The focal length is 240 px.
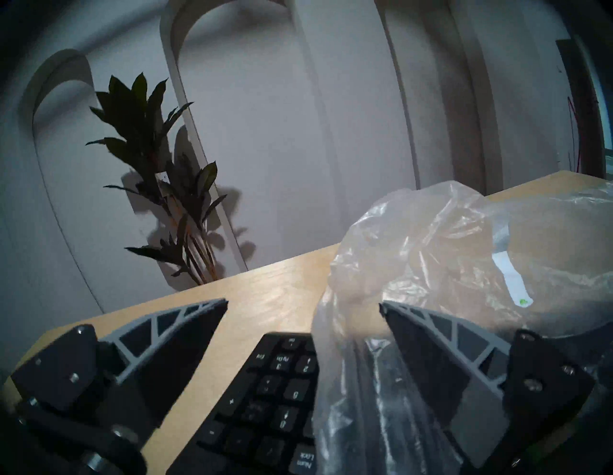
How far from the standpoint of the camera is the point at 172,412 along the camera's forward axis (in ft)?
0.529

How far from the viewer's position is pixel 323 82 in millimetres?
1262

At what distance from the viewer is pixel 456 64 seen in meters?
1.470

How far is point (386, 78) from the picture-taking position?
50.88 inches

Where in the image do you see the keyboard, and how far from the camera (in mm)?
(265, 398), 141 mm

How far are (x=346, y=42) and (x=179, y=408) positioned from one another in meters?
1.683

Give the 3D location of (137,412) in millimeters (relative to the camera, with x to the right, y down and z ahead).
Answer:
(-49, 52, 56)

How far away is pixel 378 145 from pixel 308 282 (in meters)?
1.360

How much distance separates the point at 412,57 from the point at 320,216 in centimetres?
131.4

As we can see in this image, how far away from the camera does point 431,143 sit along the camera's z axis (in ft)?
5.325

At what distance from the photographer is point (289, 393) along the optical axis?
0.142 meters

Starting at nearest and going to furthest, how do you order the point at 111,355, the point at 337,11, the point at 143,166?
the point at 111,355
the point at 143,166
the point at 337,11

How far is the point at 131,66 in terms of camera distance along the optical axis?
3.530 feet

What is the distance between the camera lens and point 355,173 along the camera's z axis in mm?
1442

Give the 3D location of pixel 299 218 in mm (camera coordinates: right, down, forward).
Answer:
(-26, -132, 1672)

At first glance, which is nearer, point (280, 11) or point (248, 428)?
point (248, 428)

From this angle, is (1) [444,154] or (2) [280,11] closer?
(2) [280,11]

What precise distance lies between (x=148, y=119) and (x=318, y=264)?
1209mm
